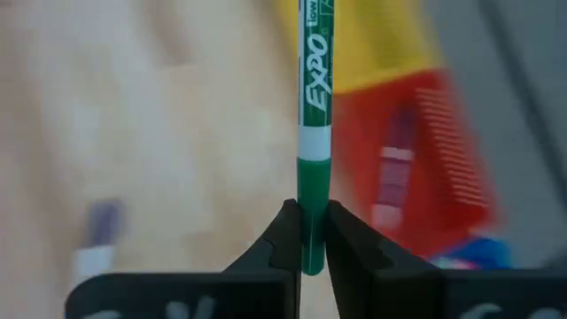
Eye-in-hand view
<question>what is distance of the green marker near <317, 136> to the camera</question>
<answer>~9.0cm</answer>
